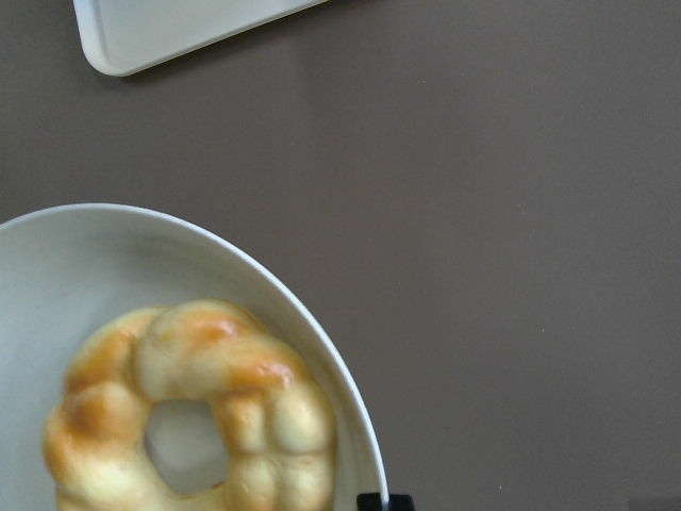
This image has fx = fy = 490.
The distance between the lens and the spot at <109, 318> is 19cm.
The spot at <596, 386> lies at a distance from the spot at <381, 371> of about 14cm.
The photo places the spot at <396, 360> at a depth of 35cm.
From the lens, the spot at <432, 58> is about 34cm away.
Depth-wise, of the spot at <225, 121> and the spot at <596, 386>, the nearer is the spot at <596, 386>.
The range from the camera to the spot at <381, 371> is 35cm.
